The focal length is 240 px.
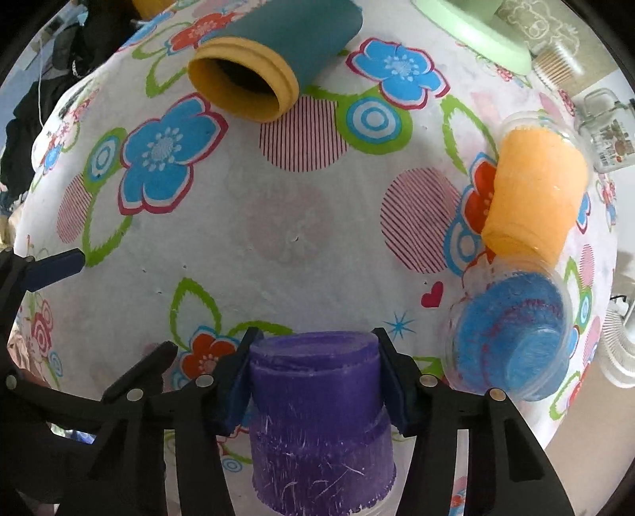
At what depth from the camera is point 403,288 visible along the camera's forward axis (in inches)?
5.08

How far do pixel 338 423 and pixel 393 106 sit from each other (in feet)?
0.578

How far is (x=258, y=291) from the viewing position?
0.418ft

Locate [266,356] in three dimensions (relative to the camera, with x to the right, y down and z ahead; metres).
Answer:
(-0.018, 0.032, 0.087)

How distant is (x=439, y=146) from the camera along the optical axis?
0.129m

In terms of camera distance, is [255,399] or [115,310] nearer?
[255,399]

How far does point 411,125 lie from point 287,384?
0.522 feet

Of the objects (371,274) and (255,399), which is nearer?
(255,399)

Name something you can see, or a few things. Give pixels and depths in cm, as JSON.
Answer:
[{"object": "purple cup", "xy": [318, 417], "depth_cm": 7.5}]

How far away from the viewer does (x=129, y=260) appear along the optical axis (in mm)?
125

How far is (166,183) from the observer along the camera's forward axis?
0.126m

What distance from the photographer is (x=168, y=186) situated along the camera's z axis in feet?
0.413

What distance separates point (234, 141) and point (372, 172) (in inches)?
3.29

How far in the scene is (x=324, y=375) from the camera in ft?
0.257

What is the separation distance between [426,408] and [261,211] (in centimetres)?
11.9

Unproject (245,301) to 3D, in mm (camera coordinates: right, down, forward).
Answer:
(-37, 16, 127)

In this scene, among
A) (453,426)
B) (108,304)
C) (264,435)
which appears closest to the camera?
(453,426)

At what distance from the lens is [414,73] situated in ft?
0.420
